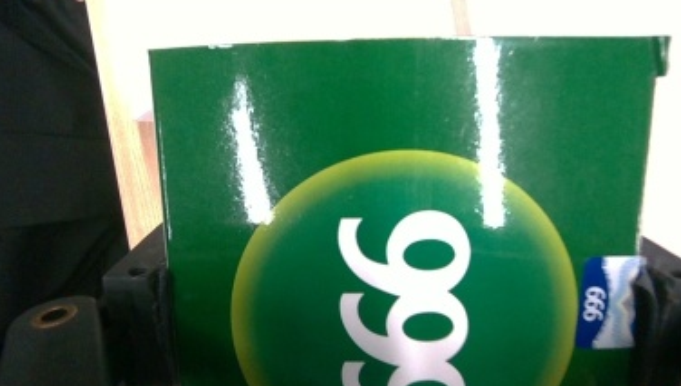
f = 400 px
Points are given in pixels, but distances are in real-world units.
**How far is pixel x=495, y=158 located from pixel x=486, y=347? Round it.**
3 cm

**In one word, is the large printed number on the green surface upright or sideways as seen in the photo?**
Sideways

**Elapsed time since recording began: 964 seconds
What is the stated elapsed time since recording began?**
The stated elapsed time is 964 seconds.

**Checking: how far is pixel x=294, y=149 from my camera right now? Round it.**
6 cm

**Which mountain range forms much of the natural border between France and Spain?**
The Pyrenees

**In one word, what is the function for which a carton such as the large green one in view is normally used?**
Packaging

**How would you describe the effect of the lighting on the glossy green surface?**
Bright streaks of glare

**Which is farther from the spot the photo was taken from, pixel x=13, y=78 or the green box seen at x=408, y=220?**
Pixel x=13, y=78

